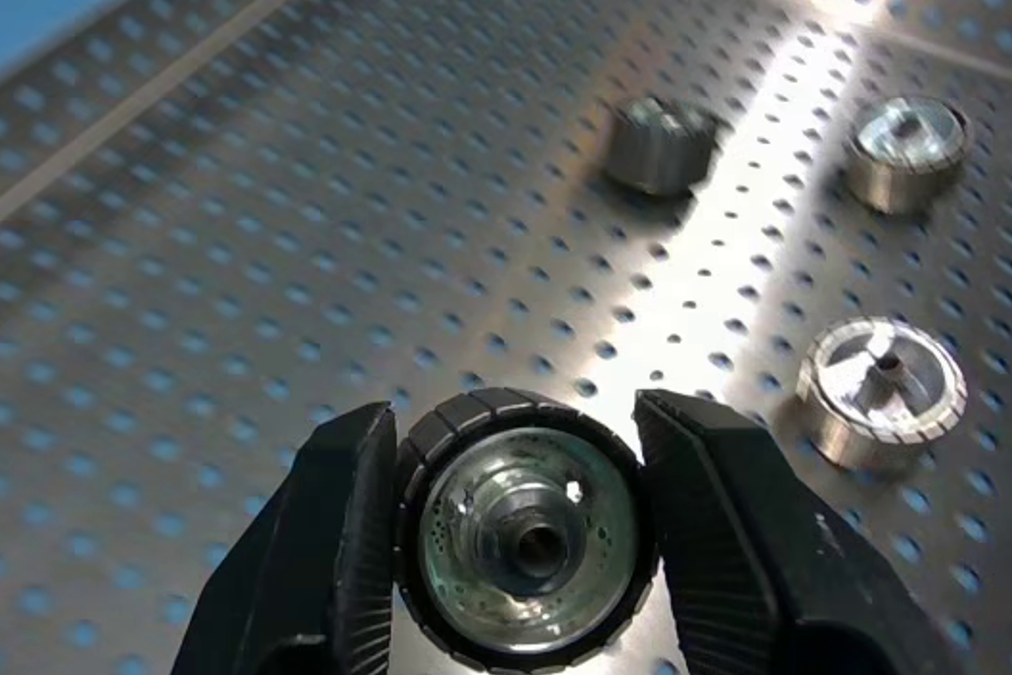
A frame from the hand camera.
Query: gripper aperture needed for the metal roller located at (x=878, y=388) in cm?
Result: 4
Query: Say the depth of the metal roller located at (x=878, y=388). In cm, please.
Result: 22
